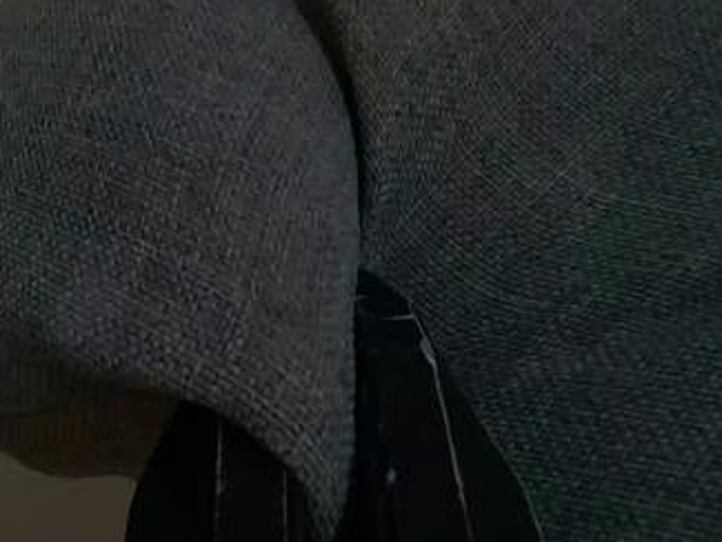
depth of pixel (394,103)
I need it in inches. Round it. Roughly 4 inches from the viewpoint.
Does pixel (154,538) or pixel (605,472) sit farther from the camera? Pixel (605,472) is the farther one.
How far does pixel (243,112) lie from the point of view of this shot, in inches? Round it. It's about 4 inches away.
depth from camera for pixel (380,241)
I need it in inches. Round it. About 4 inches.
